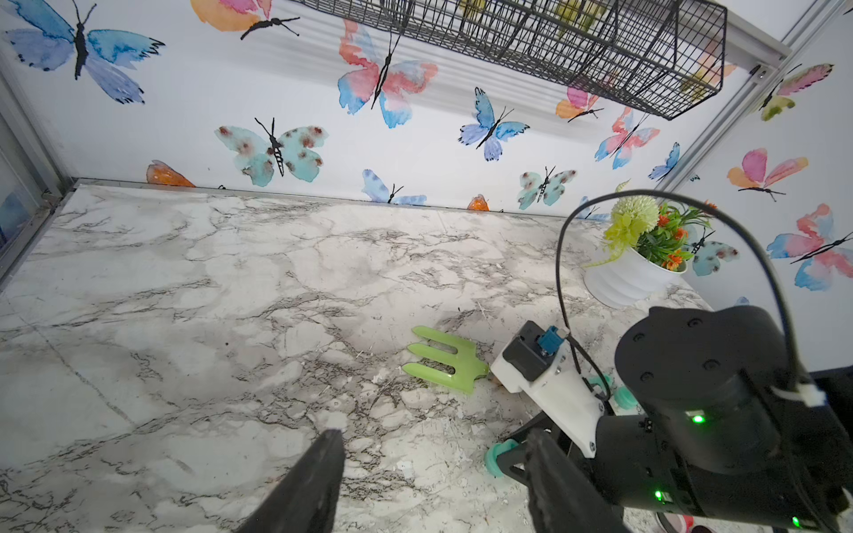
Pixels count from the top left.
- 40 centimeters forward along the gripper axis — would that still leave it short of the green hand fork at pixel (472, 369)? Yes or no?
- no
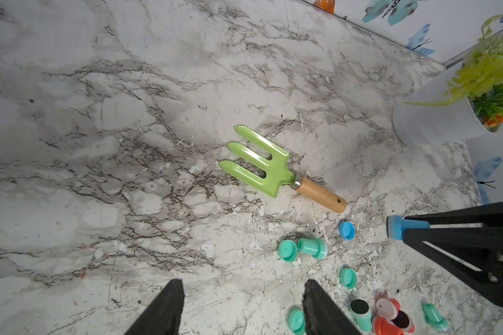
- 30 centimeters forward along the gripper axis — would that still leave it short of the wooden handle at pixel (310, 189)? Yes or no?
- no
